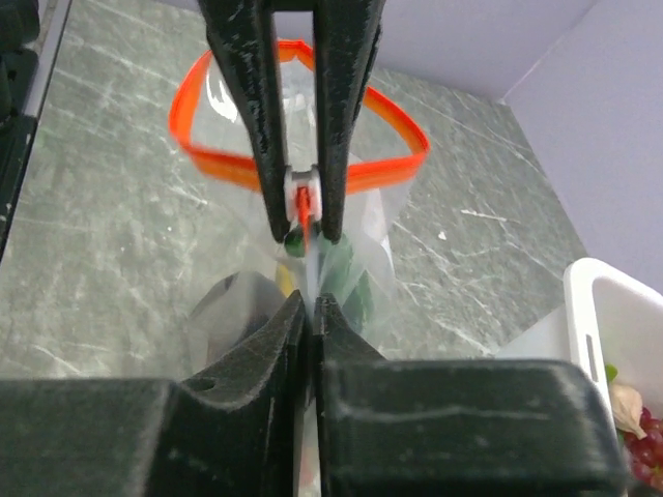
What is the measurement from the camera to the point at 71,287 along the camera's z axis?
0.338 m

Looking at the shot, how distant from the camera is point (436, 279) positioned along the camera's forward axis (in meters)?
0.502

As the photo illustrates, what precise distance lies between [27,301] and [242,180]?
251 mm

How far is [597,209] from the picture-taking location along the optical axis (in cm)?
66.0

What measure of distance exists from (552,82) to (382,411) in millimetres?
864

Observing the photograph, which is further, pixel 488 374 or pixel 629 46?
pixel 629 46

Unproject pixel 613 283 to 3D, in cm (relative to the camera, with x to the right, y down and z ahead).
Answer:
(23.9, 2.9, 37.9)

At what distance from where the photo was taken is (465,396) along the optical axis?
0.107 ft

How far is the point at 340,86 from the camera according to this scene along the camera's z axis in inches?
4.21

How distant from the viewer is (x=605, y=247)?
644 millimetres

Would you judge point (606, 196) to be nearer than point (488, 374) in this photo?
No

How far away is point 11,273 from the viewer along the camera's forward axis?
32.5 cm

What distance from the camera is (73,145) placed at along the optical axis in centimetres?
40.5

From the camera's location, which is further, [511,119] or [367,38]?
[511,119]

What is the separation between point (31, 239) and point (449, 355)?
384 mm

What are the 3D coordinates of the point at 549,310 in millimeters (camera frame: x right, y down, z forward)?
(270, 76, 555)

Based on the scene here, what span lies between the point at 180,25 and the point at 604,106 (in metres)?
0.613
